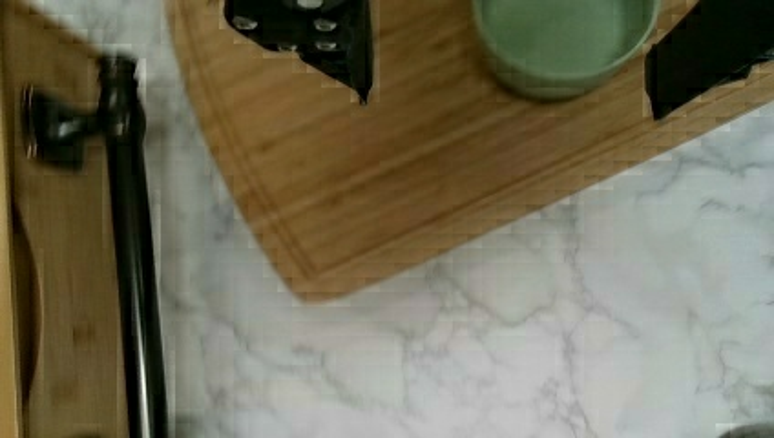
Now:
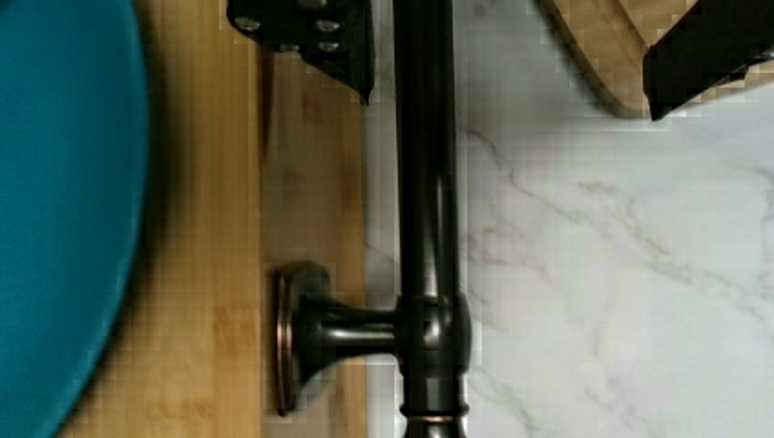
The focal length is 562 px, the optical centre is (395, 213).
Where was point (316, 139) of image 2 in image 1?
[89, 357]
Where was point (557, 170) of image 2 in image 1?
[276, 343]
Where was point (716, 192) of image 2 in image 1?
[372, 349]
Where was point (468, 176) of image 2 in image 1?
[219, 353]
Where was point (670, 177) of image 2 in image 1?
[345, 342]
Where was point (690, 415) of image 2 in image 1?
out of view
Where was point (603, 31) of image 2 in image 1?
[286, 256]
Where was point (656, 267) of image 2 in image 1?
[341, 403]
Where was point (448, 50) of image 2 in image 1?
[153, 305]
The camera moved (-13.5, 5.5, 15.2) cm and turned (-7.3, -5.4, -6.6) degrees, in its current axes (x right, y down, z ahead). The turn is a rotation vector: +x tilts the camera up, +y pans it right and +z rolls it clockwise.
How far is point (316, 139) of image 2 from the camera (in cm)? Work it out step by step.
Match in image 1: (89, 357)
Lens distortion: small
Without the rotation = (89, 357) rotated by (7.3, 5.4, 6.6) degrees = (150, 248)
Disparity in x = 150 − 316 = -166 px
Pixels from centre = 150 − 395 = -245 px
Depth = (focal length × move right − pixels from centre × move ahead) ÷ disparity = (562 × (-13.5) − (-245) × 15.2) ÷ (-166) = (-7587 − (-3724)) ÷ (-166) = -3863 ÷ (-166) = 23.3 cm
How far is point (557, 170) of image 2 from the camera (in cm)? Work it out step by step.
Match in image 1: (276, 343)
Lens distortion: small
Without the rotation = (276, 343) rotated by (7.3, 5.4, 6.6) degrees = (323, 257)
Disparity in x = 323 − 557 = -234 px
Pixels from centre = 323 − 395 = -72 px
Depth = (focal length × move right − pixels from centre × move ahead) ÷ disparity = (562 × (-13.5) − (-72) × 15.2) ÷ (-234) = (-7587 − (-1094.4)) ÷ (-234) = -6492.6 ÷ (-234) = 27.7 cm
